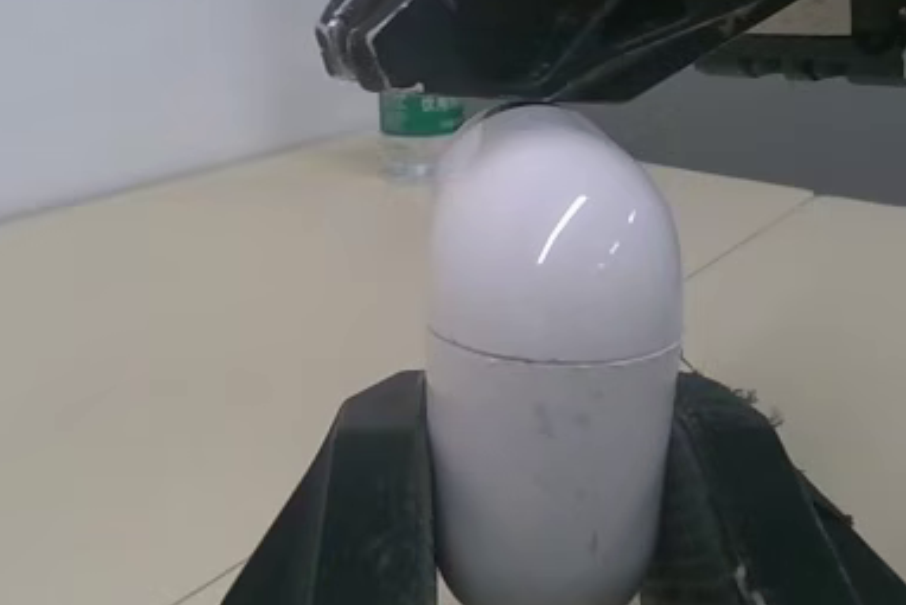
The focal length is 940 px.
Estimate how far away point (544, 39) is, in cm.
8.4
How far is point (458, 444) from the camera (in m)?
0.075
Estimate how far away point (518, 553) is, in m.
0.075
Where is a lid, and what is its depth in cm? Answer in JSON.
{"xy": [556, 236], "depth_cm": 7.0}
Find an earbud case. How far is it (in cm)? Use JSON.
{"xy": [551, 345], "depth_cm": 6.9}
